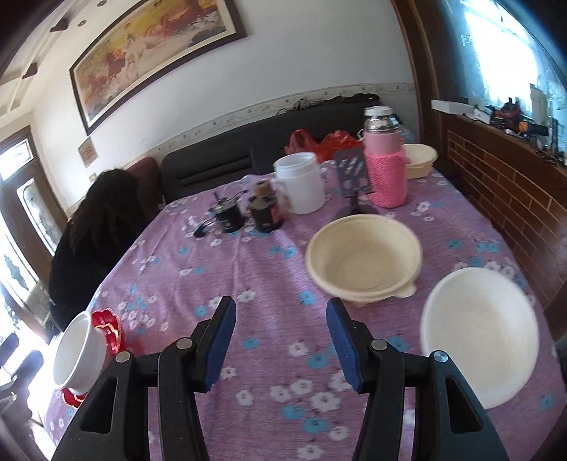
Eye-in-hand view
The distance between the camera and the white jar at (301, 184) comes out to 39.7 cm.
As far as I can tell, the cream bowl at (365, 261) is 29.9 cm from the camera.
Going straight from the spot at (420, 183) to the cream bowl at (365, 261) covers 27.4 cm.
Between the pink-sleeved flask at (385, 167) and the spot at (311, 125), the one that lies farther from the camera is the spot at (311, 125).
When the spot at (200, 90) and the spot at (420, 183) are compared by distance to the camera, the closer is the spot at (420, 183).
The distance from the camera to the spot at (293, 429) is 15.5 cm.
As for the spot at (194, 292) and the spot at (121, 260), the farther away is the spot at (121, 260).
